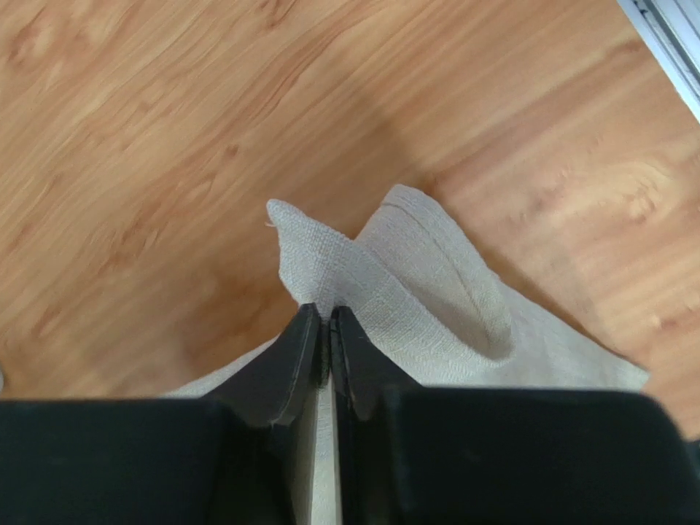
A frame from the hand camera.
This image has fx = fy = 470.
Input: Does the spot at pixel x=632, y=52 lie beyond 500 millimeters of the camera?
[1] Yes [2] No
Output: [2] No
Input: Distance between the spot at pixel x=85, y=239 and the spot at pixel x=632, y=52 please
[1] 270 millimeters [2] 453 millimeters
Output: [2] 453 millimeters
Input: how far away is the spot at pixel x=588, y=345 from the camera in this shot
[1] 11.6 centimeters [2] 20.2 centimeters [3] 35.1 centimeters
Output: [3] 35.1 centimeters
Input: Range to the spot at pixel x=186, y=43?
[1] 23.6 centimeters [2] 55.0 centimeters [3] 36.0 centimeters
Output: [3] 36.0 centimeters
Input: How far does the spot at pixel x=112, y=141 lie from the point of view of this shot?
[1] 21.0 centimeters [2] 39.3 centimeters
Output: [2] 39.3 centimeters
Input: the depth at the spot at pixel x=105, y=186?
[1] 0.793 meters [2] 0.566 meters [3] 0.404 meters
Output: [3] 0.404 meters
